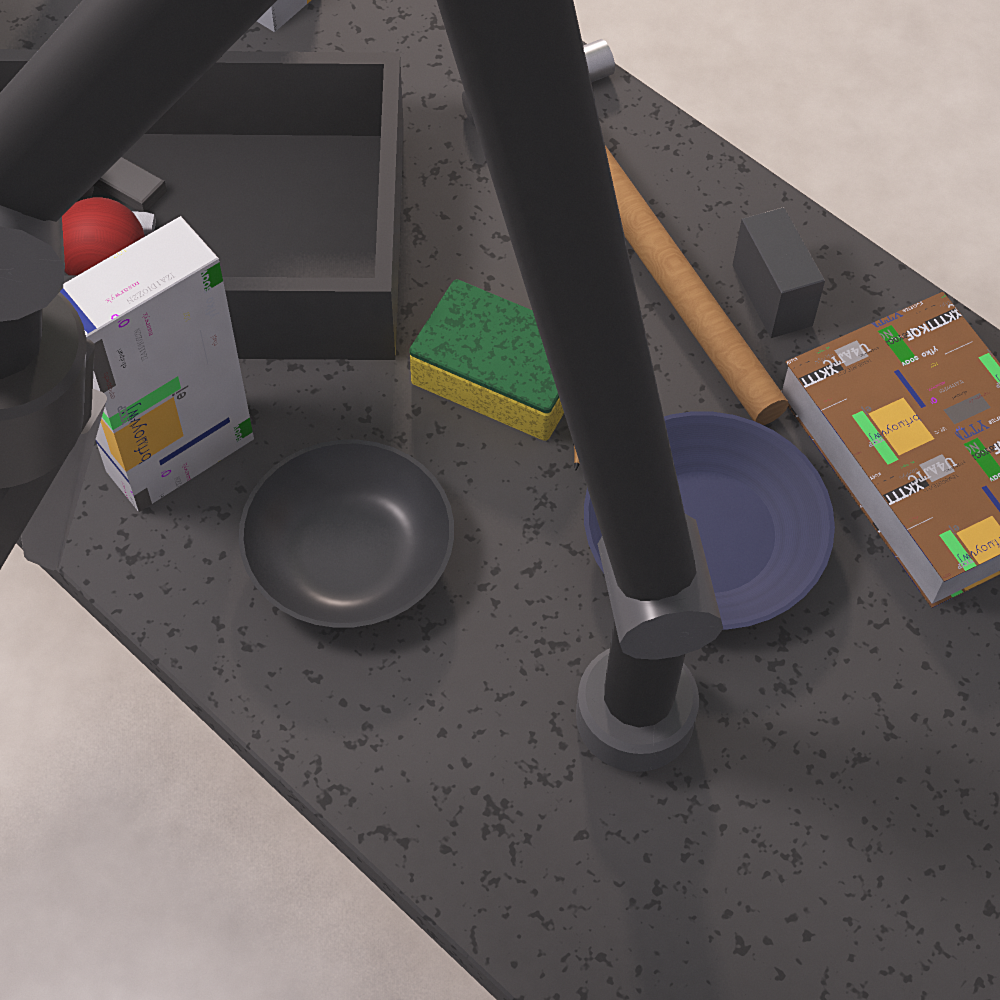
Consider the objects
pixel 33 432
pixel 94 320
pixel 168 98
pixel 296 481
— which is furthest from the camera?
pixel 296 481

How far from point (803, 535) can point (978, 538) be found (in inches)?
4.10

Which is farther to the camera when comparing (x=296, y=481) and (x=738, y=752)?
(x=296, y=481)

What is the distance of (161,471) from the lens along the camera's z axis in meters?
1.13

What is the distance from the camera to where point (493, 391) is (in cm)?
115.9

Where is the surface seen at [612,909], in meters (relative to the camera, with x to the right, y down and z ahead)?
(0.063, 0.228, 1.025)

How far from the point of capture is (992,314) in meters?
2.05

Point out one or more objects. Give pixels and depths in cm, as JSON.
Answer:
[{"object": "block", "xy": [132, 185], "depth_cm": 125.8}, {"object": "box", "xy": [162, 362], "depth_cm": 104.9}]

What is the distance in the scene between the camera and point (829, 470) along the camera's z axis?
1.17m

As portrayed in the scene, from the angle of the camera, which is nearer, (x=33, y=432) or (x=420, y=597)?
(x=33, y=432)

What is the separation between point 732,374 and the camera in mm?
1182

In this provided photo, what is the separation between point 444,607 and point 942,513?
0.31 metres

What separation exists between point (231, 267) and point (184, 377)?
0.615 ft

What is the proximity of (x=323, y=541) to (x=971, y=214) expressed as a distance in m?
1.23

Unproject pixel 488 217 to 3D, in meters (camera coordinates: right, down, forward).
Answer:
(-0.008, -0.195, 1.269)

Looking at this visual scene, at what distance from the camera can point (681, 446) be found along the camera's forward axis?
3.816 feet

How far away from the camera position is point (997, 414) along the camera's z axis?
3.774ft

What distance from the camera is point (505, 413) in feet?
3.84
